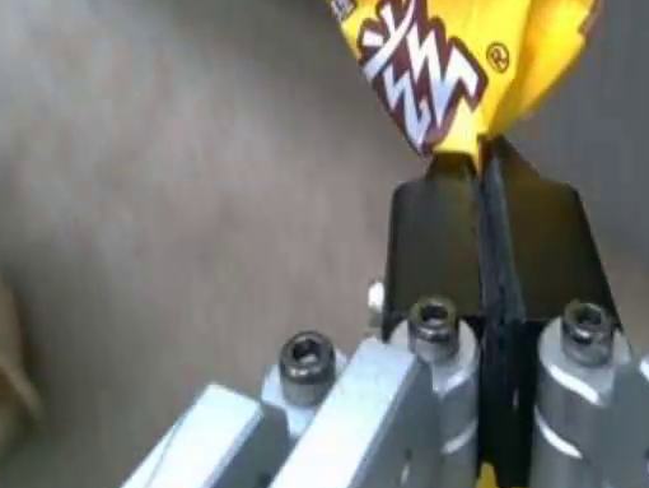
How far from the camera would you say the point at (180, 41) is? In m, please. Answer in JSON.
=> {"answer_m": 0.474}
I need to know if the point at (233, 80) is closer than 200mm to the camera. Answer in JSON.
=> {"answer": false}
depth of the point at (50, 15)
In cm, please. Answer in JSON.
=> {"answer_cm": 52.1}
